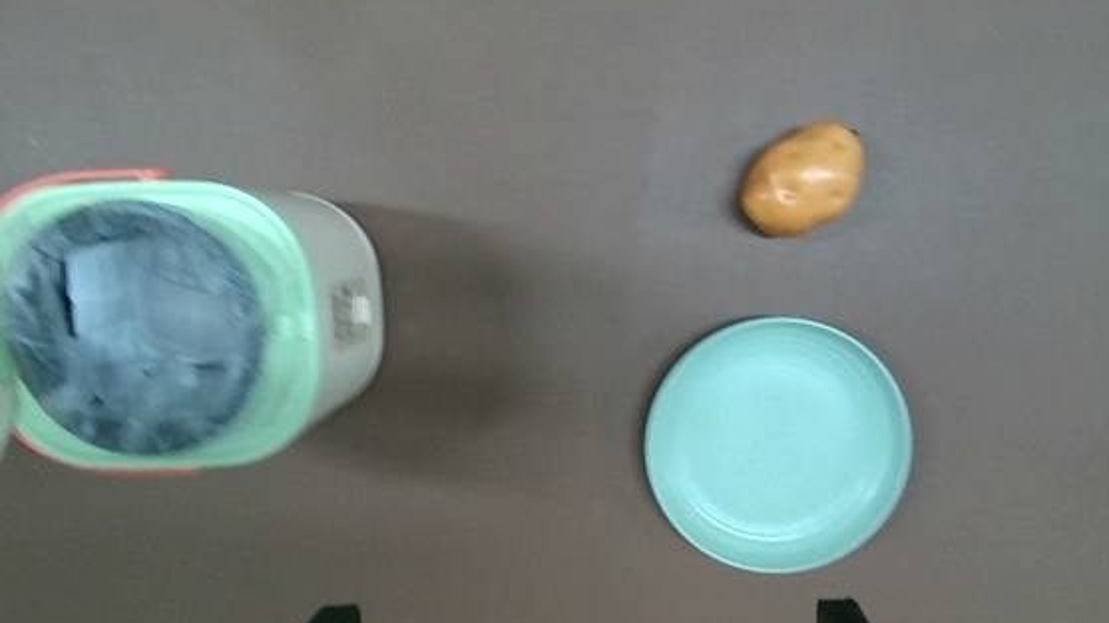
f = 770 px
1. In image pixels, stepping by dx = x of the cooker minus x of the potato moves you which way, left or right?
left
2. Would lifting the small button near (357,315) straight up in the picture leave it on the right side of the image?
no
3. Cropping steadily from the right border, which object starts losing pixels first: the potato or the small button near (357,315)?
the potato
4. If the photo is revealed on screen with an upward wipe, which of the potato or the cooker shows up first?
the cooker
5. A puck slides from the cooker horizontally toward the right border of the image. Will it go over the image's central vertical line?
yes
